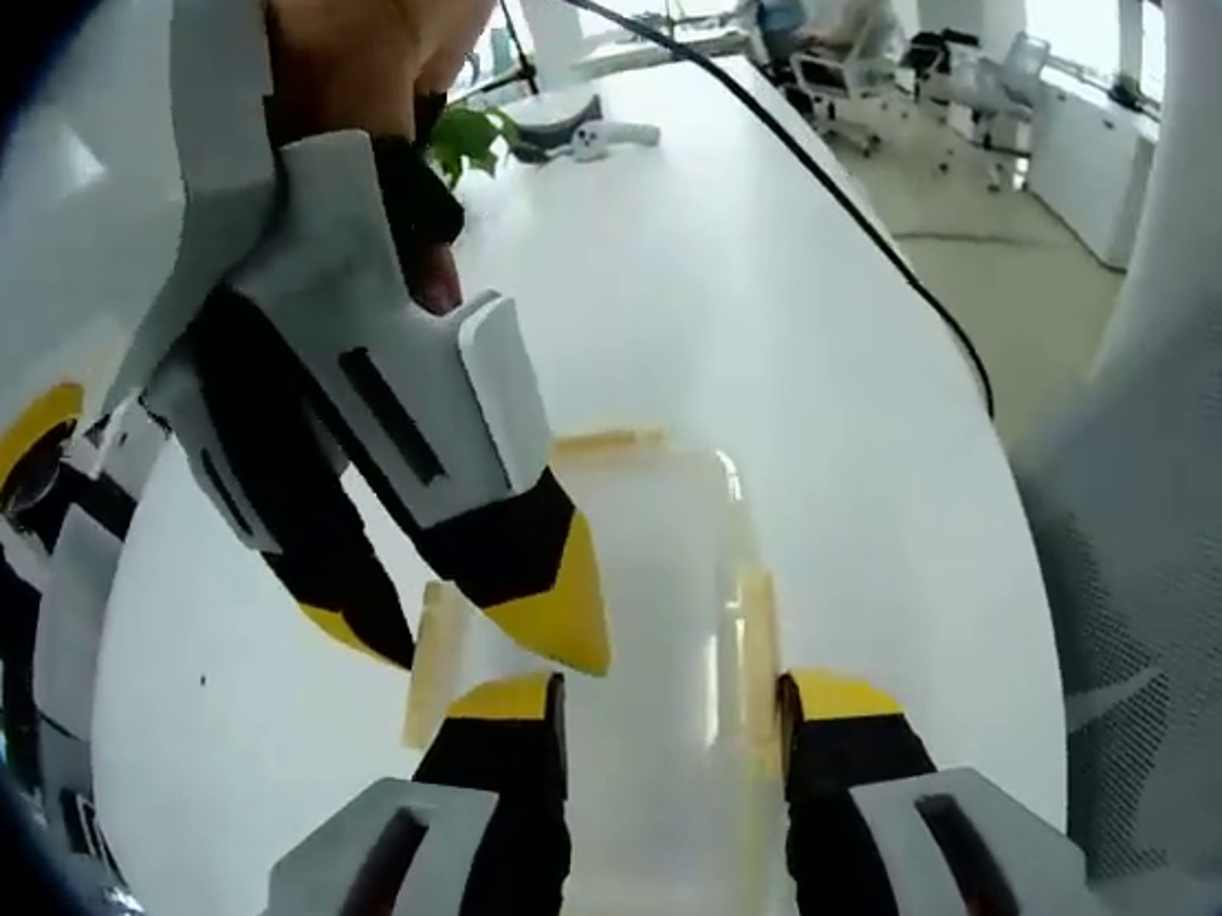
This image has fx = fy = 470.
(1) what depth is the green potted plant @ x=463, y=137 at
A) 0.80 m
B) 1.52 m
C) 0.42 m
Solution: C
